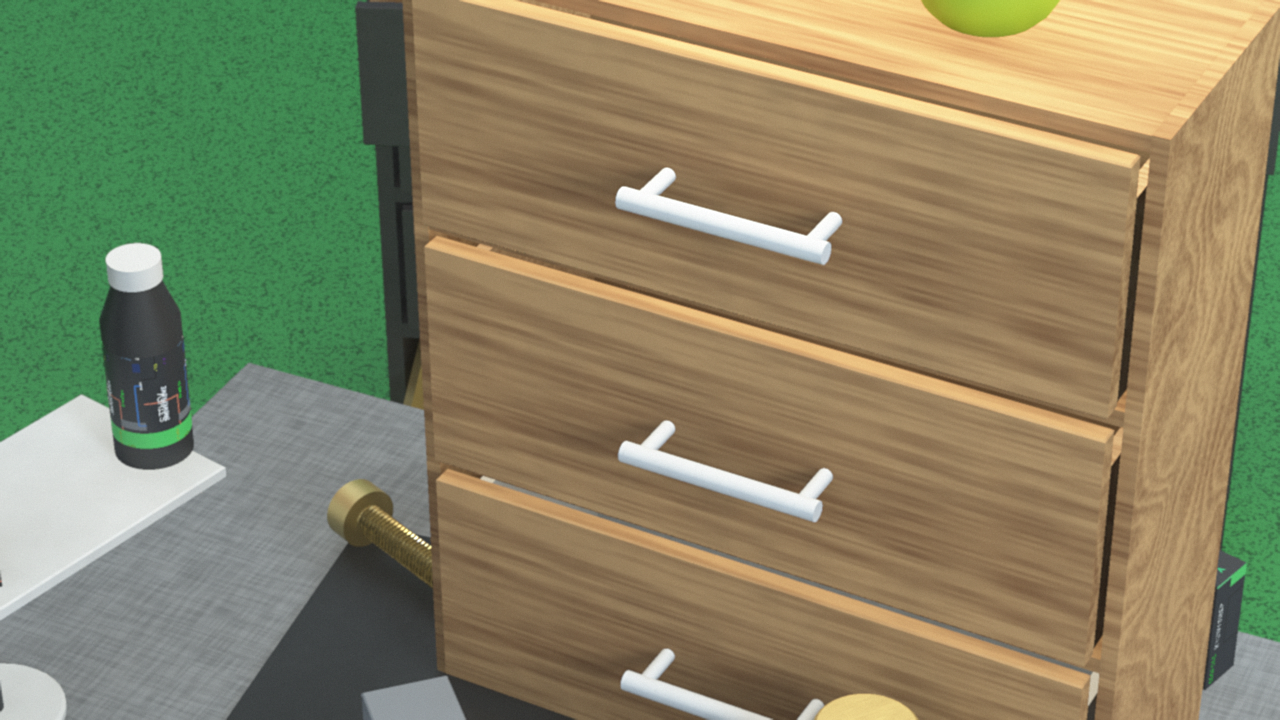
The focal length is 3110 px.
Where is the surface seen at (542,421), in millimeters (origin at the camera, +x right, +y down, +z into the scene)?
(-52, 33, 1655)

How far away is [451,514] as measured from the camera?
5.657ft

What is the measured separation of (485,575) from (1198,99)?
520mm

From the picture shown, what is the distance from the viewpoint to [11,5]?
399.6cm

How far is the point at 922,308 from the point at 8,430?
1.873 meters

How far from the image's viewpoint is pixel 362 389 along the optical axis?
3.252 m

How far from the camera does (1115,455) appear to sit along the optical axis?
1516 millimetres

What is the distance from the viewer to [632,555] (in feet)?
5.484

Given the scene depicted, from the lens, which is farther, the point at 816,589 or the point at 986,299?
the point at 816,589

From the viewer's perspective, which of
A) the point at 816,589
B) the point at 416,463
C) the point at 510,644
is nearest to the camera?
the point at 816,589

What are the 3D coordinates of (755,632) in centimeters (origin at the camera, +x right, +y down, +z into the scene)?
(6.1, 14.5, 165.5)

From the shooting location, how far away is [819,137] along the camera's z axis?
147.4 centimetres

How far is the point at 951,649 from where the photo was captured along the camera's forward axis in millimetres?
1593

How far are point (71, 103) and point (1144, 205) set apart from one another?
8.279ft

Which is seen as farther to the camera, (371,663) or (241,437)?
(241,437)

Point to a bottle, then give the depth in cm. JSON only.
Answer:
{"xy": [144, 362], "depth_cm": 172.9}

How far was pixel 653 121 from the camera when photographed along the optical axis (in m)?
1.518

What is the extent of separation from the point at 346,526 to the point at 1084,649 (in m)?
0.530
